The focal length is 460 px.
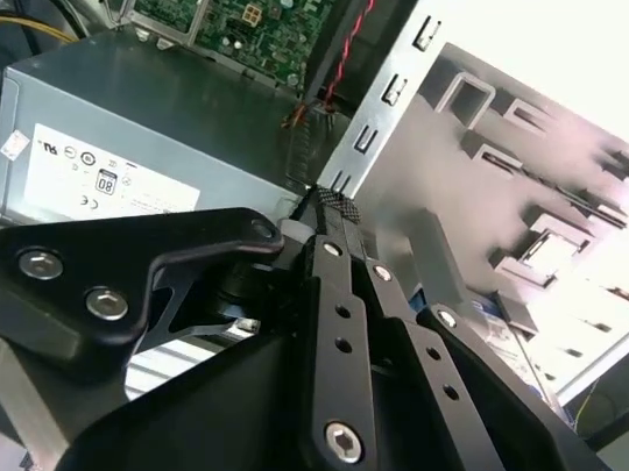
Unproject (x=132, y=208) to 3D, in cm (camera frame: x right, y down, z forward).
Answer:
(-8.9, -1.3, 22.1)

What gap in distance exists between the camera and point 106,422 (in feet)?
0.20

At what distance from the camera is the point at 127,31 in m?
0.29

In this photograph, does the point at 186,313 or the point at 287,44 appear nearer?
the point at 186,313

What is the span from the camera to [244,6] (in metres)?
0.30

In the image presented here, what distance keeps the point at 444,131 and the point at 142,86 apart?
0.738 feet

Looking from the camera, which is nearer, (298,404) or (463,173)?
(298,404)

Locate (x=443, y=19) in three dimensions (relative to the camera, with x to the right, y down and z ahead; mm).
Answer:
(45, -76, 163)

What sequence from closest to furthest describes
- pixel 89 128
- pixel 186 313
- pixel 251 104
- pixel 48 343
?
1. pixel 48 343
2. pixel 186 313
3. pixel 89 128
4. pixel 251 104

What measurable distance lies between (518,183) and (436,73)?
118 mm

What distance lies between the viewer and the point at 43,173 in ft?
0.69

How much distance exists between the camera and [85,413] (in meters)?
0.07

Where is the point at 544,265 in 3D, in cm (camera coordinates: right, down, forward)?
(19.8, 2.6, 40.3)

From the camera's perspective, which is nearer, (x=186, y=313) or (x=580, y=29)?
(x=186, y=313)

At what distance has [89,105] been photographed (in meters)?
0.19

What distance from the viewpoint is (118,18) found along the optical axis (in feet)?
0.92

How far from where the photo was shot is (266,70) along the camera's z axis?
1.056 ft

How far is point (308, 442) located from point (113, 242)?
0.170ft

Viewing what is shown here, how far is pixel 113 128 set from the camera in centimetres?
20.0

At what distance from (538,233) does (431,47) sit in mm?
283

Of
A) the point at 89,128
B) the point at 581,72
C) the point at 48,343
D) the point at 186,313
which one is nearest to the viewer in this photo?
the point at 48,343

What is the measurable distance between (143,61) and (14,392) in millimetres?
236

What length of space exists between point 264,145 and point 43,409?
7.61 inches
